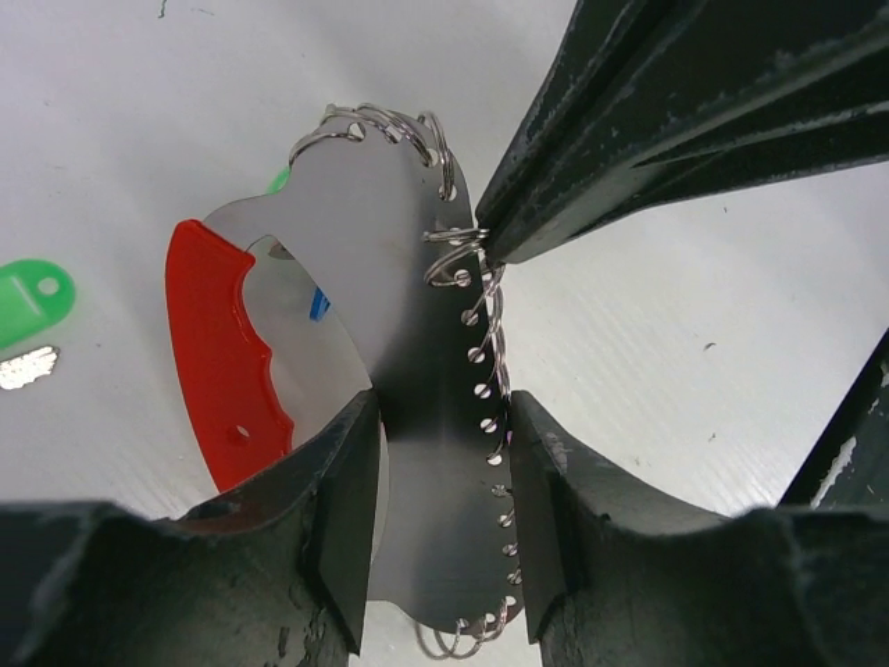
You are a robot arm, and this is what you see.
(1) How far must I translate sideways so my jaws align with the red handle seen at (242, 427)? I need it in millimeters. Digits only. Positive means right.
Solution: -56
(2) Can you confirm the green-tagged key seen at (35, 288) lies to the right of the end effector? Yes or no?
Solution: no
(3) How far must the jaws travel forward to reach the level of the green-tagged key seen at (35, 288)? I need it in millimeters. Digits only.
Solution: 32
